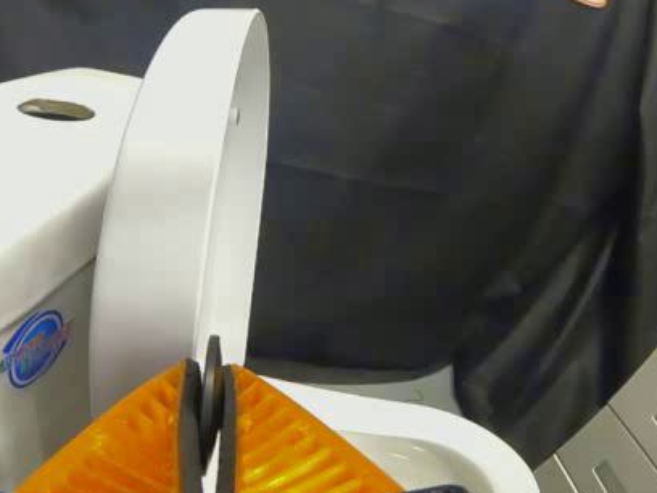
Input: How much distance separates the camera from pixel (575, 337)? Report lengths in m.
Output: 1.16
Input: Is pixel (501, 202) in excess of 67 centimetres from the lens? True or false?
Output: true
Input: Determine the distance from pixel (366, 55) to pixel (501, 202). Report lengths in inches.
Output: 19
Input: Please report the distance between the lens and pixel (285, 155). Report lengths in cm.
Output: 96
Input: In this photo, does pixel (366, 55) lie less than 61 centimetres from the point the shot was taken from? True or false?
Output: false
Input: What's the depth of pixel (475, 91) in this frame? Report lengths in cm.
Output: 102
